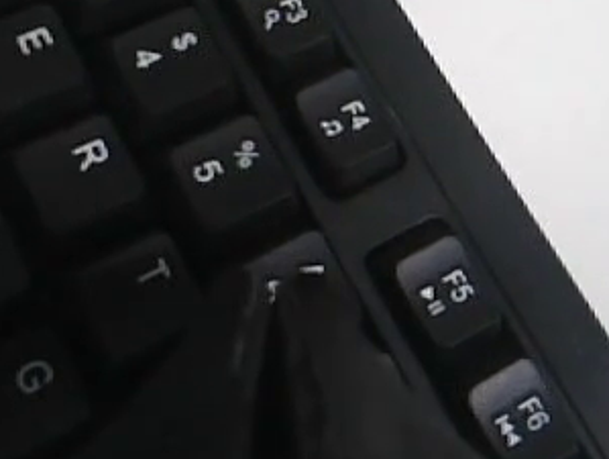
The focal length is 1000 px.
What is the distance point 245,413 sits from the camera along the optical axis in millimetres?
85

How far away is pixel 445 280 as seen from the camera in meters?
0.142

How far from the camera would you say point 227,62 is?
0.145m

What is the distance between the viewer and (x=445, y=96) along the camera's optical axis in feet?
0.500

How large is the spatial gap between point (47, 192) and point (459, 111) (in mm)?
62

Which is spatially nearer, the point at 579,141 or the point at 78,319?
the point at 78,319

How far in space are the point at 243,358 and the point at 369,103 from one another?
0.205 feet

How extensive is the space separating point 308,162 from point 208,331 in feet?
0.165

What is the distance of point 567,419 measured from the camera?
14.0cm

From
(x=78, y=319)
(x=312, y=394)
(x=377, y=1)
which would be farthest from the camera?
(x=377, y=1)

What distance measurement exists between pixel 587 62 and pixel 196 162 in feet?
0.282

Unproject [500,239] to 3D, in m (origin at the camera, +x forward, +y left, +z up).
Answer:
(0.148, -0.028, -0.001)

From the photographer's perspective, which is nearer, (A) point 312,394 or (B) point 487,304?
(A) point 312,394

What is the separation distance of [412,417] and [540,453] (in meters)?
0.058

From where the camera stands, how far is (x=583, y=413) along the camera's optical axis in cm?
14.2

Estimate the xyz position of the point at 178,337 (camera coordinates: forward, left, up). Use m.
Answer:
(0.133, 0.017, -0.014)

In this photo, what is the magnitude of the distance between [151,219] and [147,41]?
0.086 ft

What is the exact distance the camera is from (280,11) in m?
0.148

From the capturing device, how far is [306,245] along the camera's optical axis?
13.9 centimetres

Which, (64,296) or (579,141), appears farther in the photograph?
(579,141)

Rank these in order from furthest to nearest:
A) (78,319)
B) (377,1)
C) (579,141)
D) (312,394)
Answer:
(579,141) → (377,1) → (78,319) → (312,394)

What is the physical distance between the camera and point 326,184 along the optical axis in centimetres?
14.4

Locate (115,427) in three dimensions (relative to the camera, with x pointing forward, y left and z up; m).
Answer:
(0.082, 0.015, -0.016)
